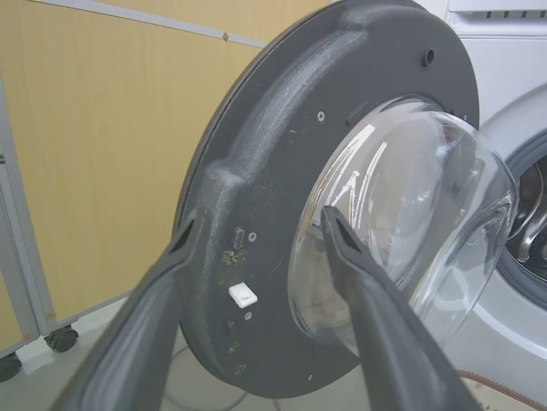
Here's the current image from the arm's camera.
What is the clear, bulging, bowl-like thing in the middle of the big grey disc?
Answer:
It is the transparent window of a washing machine door.
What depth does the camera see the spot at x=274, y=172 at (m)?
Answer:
The spot at x=274, y=172 is at a depth of 0.193 m.
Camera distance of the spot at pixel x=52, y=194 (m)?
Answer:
From where the picture was taken, the spot at pixel x=52, y=194 is about 0.571 m away.
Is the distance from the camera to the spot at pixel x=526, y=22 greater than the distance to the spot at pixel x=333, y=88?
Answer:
Yes.
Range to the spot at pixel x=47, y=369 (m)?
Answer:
The distance between the lens and the spot at pixel x=47, y=369 is 0.656 m.
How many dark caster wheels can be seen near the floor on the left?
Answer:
Two dark caster wheels can be seen there.
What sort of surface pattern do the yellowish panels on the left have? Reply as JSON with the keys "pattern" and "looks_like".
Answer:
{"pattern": "faint grain", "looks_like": "light wood"}
